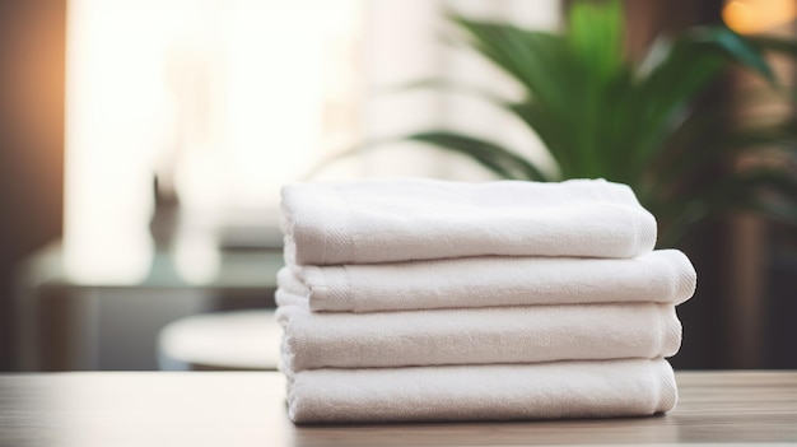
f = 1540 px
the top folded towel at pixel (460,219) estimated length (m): 0.3
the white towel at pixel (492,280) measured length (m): 0.3
